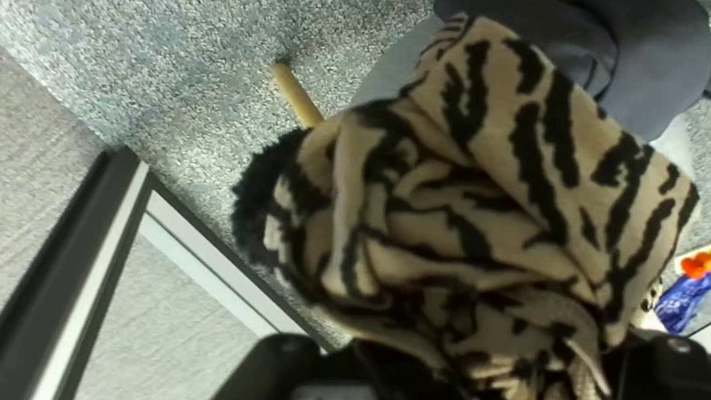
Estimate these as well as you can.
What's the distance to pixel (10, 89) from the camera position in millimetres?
1092 mm
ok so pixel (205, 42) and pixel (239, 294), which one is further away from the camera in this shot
pixel (239, 294)
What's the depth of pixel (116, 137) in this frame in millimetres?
1143 mm
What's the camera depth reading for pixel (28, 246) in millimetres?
1252 mm
